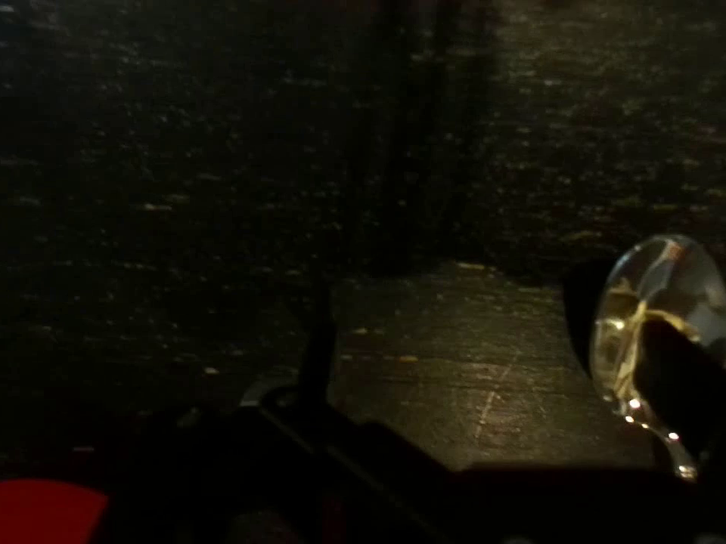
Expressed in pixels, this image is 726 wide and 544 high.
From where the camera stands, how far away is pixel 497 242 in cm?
16.7

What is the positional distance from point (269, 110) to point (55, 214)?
0.237 ft

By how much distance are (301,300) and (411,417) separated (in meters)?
0.053

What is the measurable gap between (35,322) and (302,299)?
0.084 meters

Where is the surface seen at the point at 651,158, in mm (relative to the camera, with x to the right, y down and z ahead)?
(85, -33, 160)

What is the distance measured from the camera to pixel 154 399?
183 mm

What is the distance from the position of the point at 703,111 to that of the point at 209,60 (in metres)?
0.142

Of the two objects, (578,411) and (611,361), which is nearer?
(611,361)

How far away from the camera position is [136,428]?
185 mm

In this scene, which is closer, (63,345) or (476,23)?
(476,23)

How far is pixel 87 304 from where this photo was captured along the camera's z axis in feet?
0.579

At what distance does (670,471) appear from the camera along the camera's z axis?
0.182 metres

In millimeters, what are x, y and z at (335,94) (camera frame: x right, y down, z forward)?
(-8, -51, 159)

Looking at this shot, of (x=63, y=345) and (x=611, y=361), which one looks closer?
(x=611, y=361)

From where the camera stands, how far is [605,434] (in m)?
0.180

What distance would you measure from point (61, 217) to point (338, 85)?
9.2 cm

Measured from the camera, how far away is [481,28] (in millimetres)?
153

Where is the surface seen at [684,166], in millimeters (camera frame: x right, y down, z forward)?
(95, -31, 160)

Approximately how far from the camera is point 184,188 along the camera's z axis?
167 millimetres

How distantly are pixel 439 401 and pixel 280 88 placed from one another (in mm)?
108

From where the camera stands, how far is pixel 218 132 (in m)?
0.163
